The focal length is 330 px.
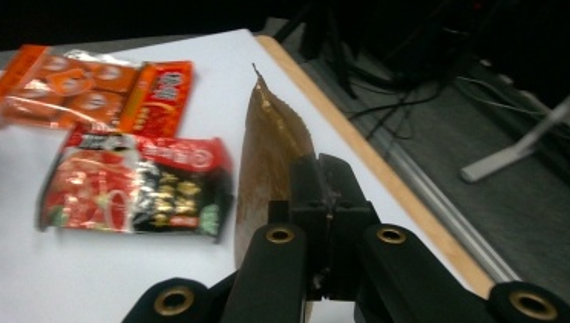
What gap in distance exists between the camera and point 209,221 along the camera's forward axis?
1.277ft

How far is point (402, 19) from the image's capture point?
145.6 centimetres

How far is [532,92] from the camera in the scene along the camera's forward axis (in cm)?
186.0

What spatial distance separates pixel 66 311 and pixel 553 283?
4.974 ft

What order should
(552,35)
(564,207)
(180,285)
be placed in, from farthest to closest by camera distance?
(552,35) > (564,207) > (180,285)

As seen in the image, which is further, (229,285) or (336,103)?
(336,103)

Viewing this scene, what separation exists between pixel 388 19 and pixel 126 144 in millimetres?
1384

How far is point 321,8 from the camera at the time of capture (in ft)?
5.168

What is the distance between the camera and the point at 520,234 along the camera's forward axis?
1.312 metres

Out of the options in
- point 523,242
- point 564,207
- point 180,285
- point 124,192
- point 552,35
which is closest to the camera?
point 180,285

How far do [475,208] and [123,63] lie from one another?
136.9 cm

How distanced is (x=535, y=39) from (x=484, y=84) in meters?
0.308

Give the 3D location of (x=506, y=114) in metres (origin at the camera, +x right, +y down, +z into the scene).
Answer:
(1.180, -0.253, 1.777)

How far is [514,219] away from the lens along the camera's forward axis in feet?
4.446

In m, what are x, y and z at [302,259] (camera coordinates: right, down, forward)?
(0.003, 0.019, 0.065)

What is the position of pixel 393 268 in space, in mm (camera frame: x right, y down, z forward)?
(20, 20, 63)

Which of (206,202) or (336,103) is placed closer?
(206,202)

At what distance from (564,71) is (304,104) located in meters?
1.818

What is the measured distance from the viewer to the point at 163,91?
0.535 m

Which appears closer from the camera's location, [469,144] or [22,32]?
[22,32]

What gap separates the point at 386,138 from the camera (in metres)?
1.517

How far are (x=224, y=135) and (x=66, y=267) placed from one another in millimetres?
262

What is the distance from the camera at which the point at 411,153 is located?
148.7 cm
